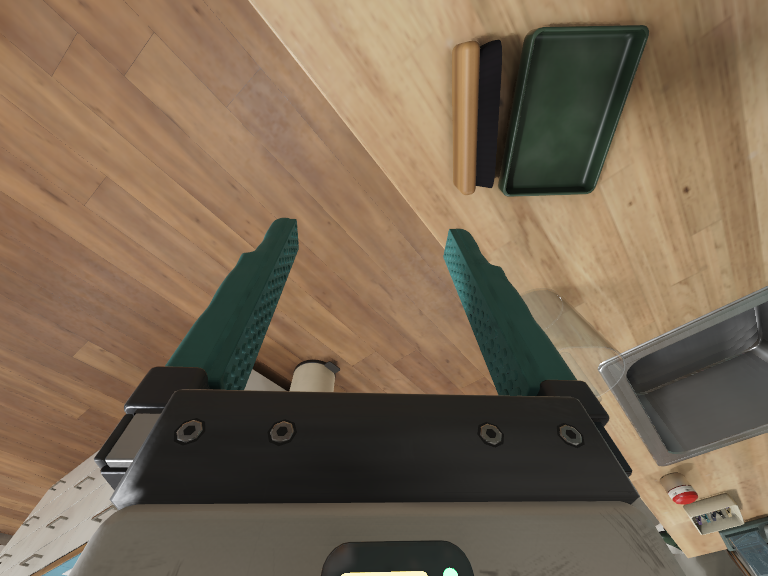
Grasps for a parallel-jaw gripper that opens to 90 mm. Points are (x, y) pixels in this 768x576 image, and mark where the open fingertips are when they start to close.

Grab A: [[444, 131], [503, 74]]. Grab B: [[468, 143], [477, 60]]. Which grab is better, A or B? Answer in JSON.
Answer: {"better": "A", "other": "too_narrow"}

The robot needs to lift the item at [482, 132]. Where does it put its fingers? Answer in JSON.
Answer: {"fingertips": [[439, 106], [502, 143]]}

